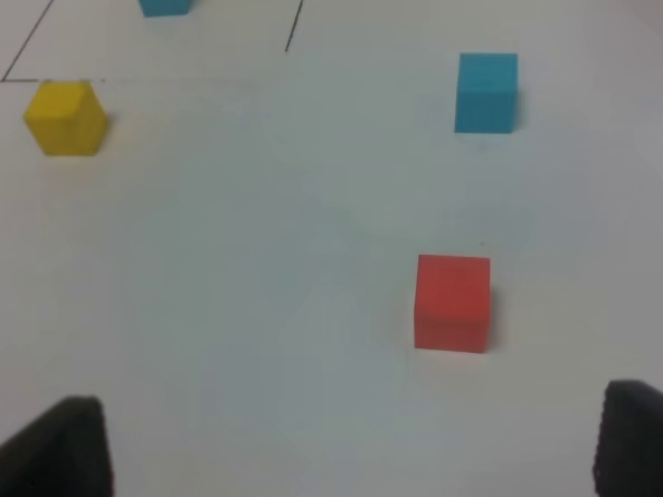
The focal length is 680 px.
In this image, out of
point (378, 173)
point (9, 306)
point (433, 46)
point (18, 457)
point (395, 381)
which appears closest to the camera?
point (18, 457)

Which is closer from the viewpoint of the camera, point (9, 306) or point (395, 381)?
point (395, 381)

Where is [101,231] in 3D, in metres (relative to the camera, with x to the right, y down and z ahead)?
(-0.161, -0.012, 0.477)

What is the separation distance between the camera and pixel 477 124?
498 millimetres

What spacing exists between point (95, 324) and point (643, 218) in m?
0.356

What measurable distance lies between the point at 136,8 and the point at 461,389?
0.482m

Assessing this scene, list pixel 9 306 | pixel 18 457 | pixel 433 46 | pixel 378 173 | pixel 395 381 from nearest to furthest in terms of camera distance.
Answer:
1. pixel 18 457
2. pixel 395 381
3. pixel 9 306
4. pixel 378 173
5. pixel 433 46

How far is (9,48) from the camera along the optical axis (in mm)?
625

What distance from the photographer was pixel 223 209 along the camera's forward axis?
0.481 meters

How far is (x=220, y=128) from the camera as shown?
53.5cm

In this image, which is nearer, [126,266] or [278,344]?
[278,344]

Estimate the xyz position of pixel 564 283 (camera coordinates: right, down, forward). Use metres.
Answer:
(0.142, 0.021, 0.420)

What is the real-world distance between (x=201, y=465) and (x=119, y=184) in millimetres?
232

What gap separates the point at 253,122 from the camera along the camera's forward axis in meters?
0.536

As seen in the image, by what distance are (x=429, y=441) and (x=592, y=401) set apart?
9.1 cm

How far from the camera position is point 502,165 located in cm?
48.6

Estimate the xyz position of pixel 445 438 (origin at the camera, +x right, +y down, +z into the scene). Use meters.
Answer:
(0.061, 0.101, 0.364)

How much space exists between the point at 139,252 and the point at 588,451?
302 mm

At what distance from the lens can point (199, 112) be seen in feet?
1.802

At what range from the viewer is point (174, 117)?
1.797 feet

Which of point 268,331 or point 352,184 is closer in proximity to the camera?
point 268,331

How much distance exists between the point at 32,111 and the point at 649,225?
437 mm

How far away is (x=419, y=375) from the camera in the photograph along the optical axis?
0.388 m
